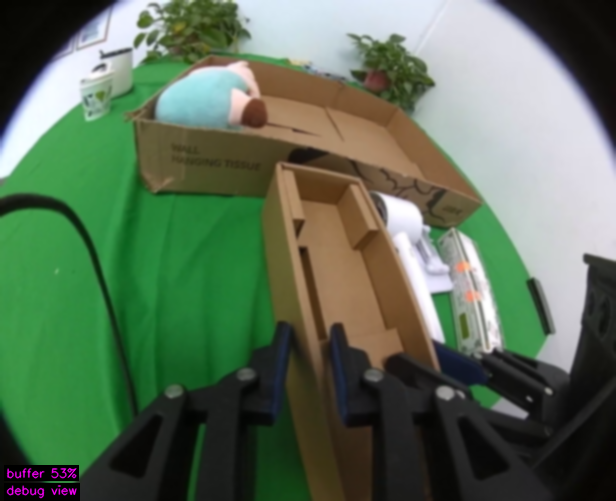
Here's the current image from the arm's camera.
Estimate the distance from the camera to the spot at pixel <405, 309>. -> About 5.7 inches
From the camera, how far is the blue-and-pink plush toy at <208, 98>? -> About 5.6 inches
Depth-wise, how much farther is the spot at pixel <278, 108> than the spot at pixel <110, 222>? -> About 8.9 inches
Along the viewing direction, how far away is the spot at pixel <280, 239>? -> About 5.8 inches
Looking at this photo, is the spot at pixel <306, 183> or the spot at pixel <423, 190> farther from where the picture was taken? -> The spot at pixel <423, 190>
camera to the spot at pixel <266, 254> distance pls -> About 6.8 inches
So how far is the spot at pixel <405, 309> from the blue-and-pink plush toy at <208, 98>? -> About 8.7 inches
